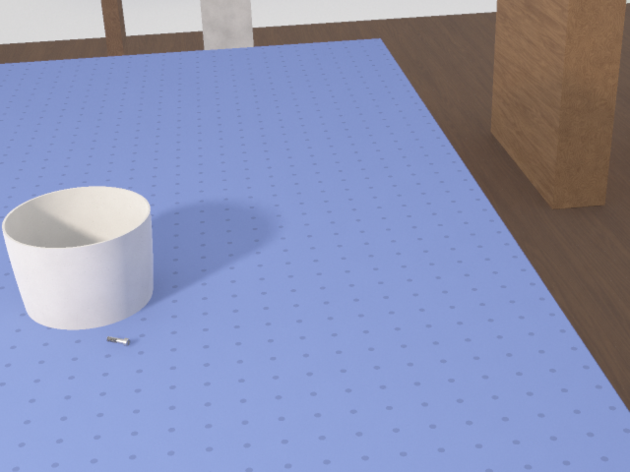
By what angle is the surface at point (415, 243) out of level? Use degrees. around 0 deg
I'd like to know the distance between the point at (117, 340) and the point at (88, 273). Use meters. around 0.068 m
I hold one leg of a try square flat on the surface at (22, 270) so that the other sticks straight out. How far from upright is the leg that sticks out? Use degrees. around 85 deg
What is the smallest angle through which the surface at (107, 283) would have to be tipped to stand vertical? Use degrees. around 5 deg
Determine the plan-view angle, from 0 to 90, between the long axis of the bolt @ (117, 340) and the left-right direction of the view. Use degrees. around 20 deg
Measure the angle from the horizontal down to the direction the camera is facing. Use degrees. around 27 deg
